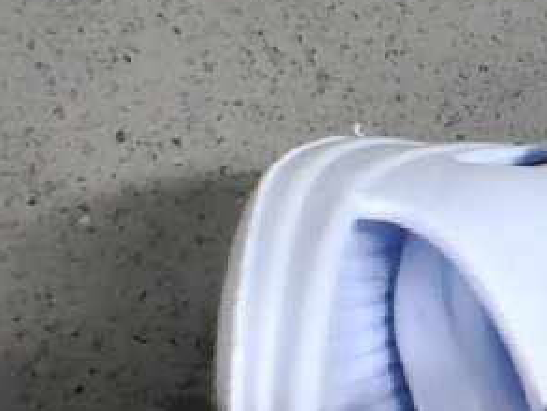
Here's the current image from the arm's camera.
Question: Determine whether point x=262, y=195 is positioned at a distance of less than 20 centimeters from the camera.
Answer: yes

